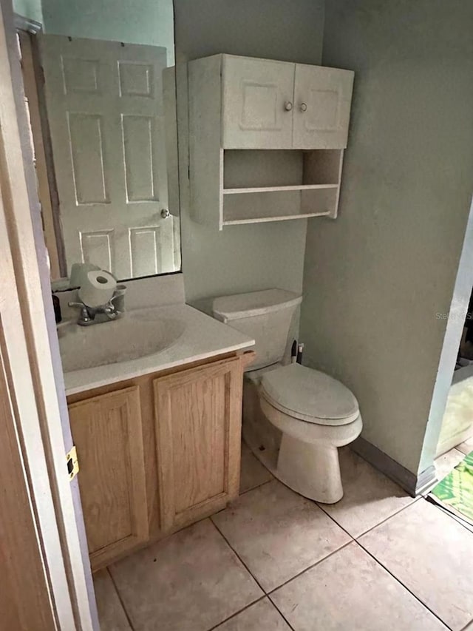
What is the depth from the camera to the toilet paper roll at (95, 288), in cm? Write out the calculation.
Edge pixels: (79, 289), (116, 288)
Real span across the view: about 13.5 cm
Apparent span = sqrt((116 - 79)^2 + (289 - 288)^2) = 37 px
Focal length: about 450 px
Depth = focal length * real span / apparent span = 450 * 13.5 / 37 = 164.2 cm
